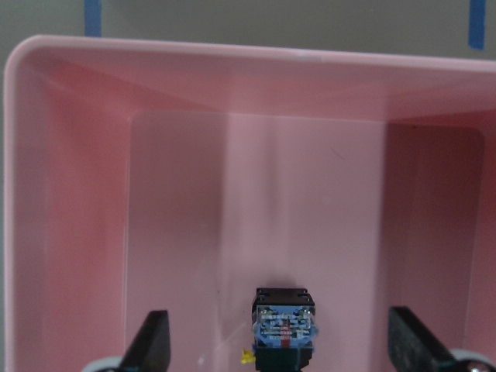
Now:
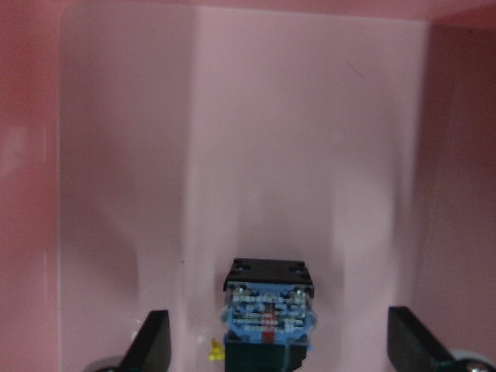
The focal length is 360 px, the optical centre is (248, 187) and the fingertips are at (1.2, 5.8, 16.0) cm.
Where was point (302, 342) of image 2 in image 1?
[308, 346]
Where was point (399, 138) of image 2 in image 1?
[371, 200]
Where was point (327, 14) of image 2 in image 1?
[316, 117]
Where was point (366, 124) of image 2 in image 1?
[347, 191]
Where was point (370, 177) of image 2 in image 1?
[352, 228]
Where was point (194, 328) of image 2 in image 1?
[228, 341]
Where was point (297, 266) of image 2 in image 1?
[302, 293]
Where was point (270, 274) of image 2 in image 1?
[285, 299]
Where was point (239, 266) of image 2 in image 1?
[261, 294]
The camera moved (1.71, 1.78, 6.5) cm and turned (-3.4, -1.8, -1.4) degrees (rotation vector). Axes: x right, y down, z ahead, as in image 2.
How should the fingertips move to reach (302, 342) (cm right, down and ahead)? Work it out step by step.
Same point in image 1: (308, 346)
Lens distortion: small
With the camera's turn undone = (308, 346) rotated by (3.4, 1.8, 1.4) degrees = (315, 323)
Parallax in y = 323 - 342 = -19 px
Pixels from centre = 323 - 187 = 136 px
Depth = (focal length * move down - pixels from centre * move ahead) / parallax = (360 * 1.78 - 136 * 6.5) / (-19) = (640.8 - 884) / (-19) = -243.2 / (-19) = 12.8 cm
Right of the camera = (x - centre x) * depth / focal length = (302 - 248) * 12.8 / 360 = 1.9 cm
Down from the camera = (y - centre y) * depth / focal length = (342 - 187) * 12.8 / 360 = 5.5 cm
From the fingertips = (right, down, depth) - fingertips = (1.9, 5.5, 12.8) - (1.2, 5.8, 16.0) = (0.7, -0.3, -3.2) cm
Between the fingers? maybe
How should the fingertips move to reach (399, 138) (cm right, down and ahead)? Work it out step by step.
Same point in image 1: (371, 200)
Lens distortion: small
With the camera's turn undone = (371, 200) rotated by (3.4, 1.8, 1.4) degrees = (384, 182)
Parallax in y = 182 - 138 = 44 px
Pixels from centre = 182 - 187 = -5 px
Depth = (focal length * move down - pixels from centre * move ahead) / parallax = (360 * 1.78 - (-5) * 6.5) / 44 = (640.8 - (-32.5)) / 44 = 673.3 / 44 = 15.3 cm
Right of the camera = (x - centre x) * depth / focal length = (399 - 248) * 15.3 / 360 = 6.4 cm
Down from the camera = (y - centre y) * depth / focal length = (138 - 187) * 15.3 / 360 = -2.1 cm
From the fingertips = (right, down, depth) - fingertips = (6.4, -2.1, 15.3) - (1.2, 5.8, 16.0) = (5.2, -7.9, -0.7) cm
Between the fingers? no
